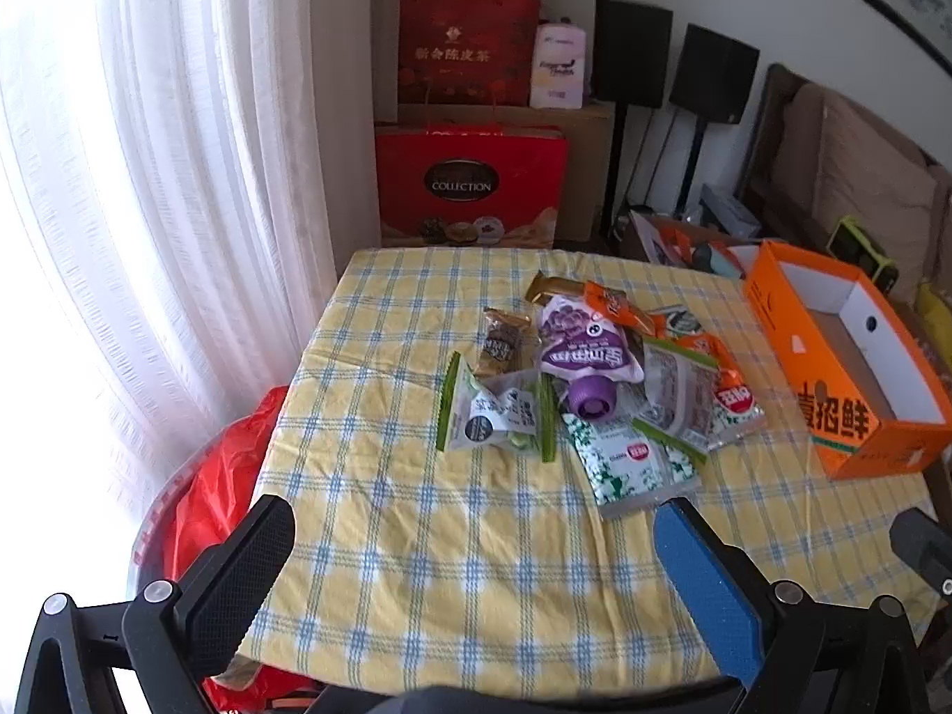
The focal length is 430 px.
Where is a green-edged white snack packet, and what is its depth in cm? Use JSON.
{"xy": [505, 409], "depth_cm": 26.3}
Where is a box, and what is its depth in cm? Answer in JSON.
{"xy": [466, 48], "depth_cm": 53.7}
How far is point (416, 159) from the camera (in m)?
0.587
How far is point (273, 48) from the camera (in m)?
0.227
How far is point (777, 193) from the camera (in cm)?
80.0
